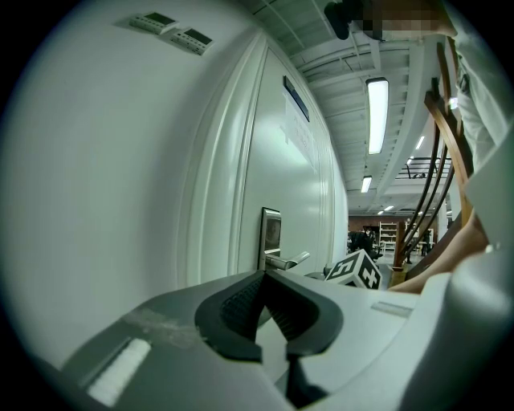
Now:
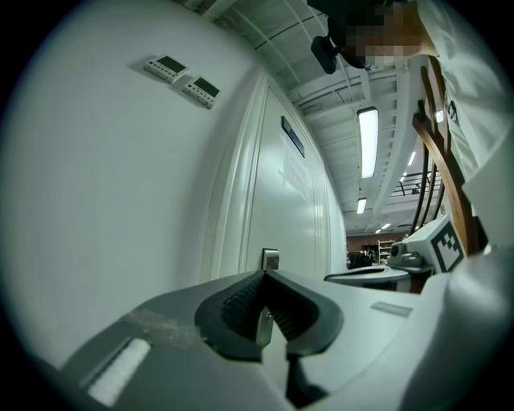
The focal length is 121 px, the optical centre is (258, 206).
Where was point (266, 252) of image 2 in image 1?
[266, 212]
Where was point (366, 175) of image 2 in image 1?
[373, 151]
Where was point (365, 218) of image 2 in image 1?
[369, 198]
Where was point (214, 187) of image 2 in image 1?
[201, 126]
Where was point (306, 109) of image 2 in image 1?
[310, 76]
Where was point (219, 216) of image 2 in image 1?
[205, 154]
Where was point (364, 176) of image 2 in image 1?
[371, 152]
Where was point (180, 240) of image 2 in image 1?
[155, 182]
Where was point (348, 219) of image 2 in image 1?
[351, 198]
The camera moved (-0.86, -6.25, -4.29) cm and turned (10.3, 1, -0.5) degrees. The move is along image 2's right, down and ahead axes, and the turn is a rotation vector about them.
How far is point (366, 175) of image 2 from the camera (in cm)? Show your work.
Same point in image 1: (373, 151)
Lens distortion: too large to triangulate
Depth ≈ 149.2 cm
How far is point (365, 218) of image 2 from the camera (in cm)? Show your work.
Same point in image 1: (369, 198)
Lens distortion: too large to triangulate
Depth ≈ 339.0 cm
